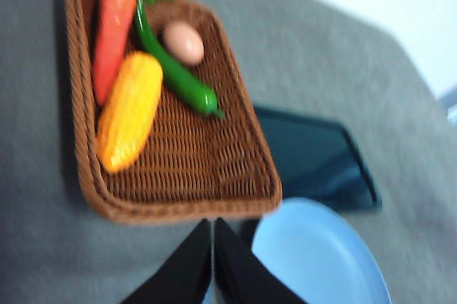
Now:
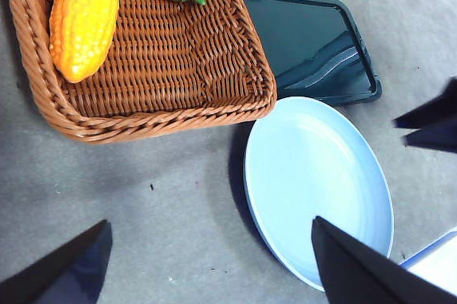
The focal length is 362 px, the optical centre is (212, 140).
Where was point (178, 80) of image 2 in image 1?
[195, 176]
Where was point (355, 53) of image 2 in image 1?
[356, 167]
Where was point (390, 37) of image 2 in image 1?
[389, 157]
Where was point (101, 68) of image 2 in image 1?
[133, 162]
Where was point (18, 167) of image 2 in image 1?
[49, 241]
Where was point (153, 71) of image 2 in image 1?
[175, 167]
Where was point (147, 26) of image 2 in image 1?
[174, 131]
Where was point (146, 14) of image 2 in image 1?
[175, 122]
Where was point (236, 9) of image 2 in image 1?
[250, 125]
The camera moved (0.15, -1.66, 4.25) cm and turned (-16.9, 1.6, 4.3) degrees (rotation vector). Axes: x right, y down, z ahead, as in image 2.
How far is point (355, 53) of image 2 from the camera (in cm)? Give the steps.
Same point in image 1: (356, 167)
Lens distortion: small
Without the rotation = (356, 167) rotated by (16.9, -1.6, -4.3) degrees = (346, 48)
Shift in x = 346 - 355 = -9 px, too small to triangulate
Estimated depth ≈ 53.7 cm
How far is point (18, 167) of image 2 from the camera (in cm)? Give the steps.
Same point in image 1: (49, 241)
Lens distortion: small
Without the rotation = (49, 241) rotated by (16.9, -1.6, -4.3) degrees = (48, 144)
Shift in x = 48 - 18 = 30 px
Pixels from centre = 48 - 212 = -164 px
Depth = (focal length × move right - pixels from centre × move ahead) / shift = (362 × 0.15 - (-164) × 4.25) / 30 = (54.3 - (-697)) / 30 = 751.3 / 30 = 25.0 cm
